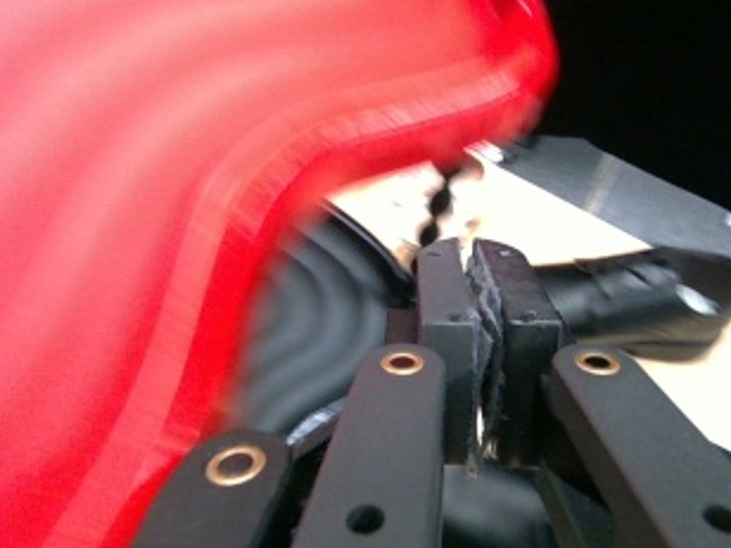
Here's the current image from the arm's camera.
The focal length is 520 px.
how far behind pixel (717, 463), depth-wise, is pixel (304, 245)? Answer: Around 30.4 cm deeper.
Estimate the camera's range to pixel (350, 243). Answer: 35.8 cm from the camera.
So how far away from us is pixel (679, 81) in this picture? Answer: About 109.5 cm.
Estimate how far from the lens pixel (706, 255) is. Answer: 44.0 cm.
